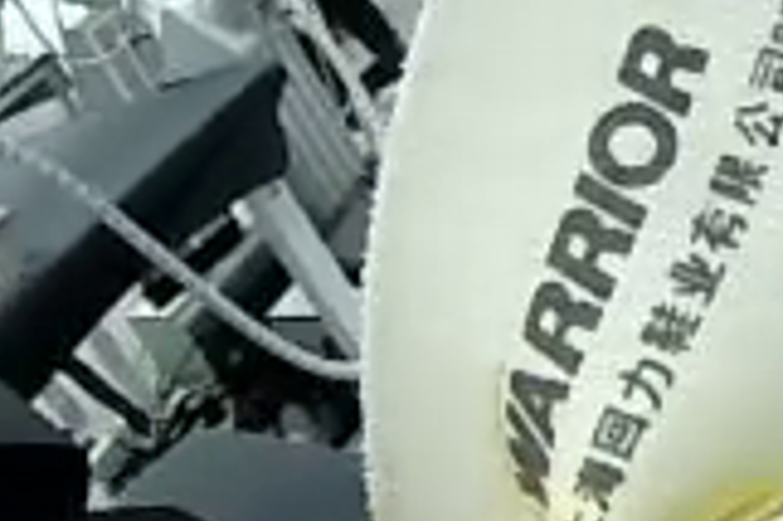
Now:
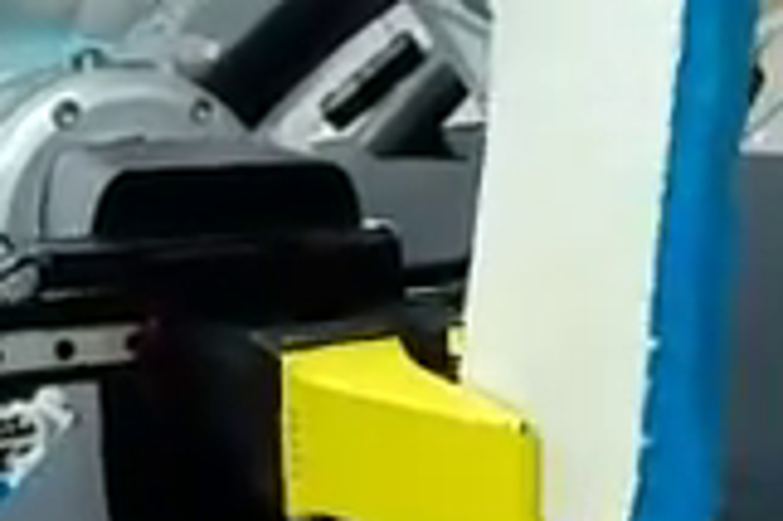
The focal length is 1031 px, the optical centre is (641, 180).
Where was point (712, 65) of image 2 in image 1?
moved
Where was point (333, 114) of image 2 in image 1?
[150, 292]
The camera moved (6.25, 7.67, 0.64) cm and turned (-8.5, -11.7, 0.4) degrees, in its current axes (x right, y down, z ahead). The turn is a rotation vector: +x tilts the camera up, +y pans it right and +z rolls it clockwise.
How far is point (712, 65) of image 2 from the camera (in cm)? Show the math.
Same point in image 1: it moved, so can't triangulate
Depth ≈ 9.1 cm
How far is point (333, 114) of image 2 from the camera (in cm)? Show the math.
Same point in image 1: (150, 292)
Lens distortion: too large to triangulate
Depth ≈ 217.8 cm
